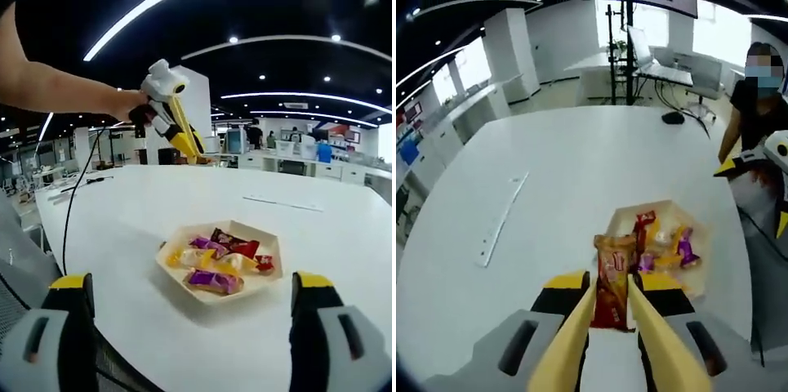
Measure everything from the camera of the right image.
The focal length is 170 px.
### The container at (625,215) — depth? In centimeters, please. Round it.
34 cm

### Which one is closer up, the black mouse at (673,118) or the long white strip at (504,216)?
the long white strip

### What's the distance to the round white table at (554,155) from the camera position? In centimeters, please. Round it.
52 cm

